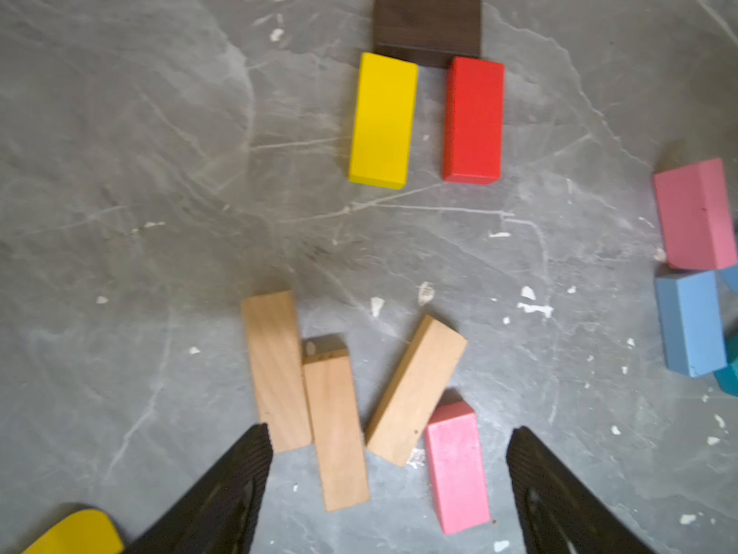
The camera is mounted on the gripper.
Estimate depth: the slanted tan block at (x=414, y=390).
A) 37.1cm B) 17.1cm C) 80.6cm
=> B)
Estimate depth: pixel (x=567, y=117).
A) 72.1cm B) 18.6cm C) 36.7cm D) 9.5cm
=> B)
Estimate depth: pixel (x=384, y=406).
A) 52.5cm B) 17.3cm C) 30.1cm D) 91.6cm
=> B)
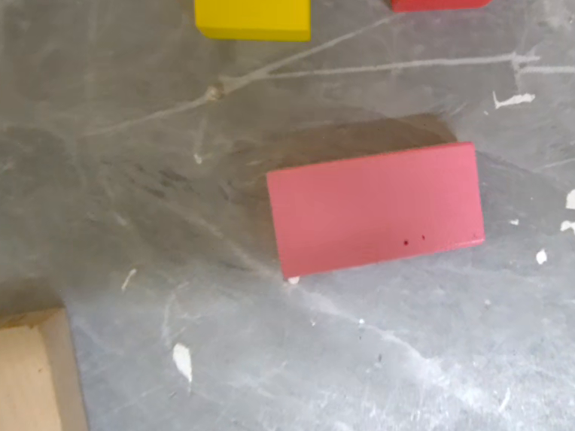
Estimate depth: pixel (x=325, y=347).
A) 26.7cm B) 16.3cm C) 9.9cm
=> B)
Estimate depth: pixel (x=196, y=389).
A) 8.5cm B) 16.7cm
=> B)
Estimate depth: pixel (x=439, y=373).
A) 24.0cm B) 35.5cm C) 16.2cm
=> C)
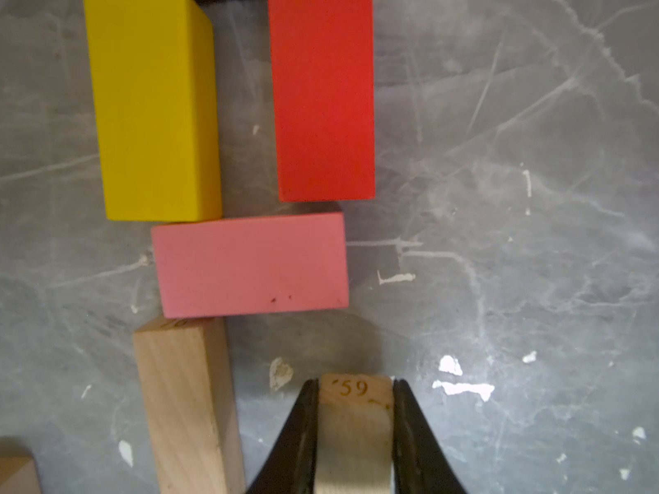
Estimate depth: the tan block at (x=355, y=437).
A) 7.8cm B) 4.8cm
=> A)
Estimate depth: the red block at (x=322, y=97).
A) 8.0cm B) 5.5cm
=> A)
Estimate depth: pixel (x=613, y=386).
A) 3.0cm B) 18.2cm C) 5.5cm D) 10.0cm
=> D)
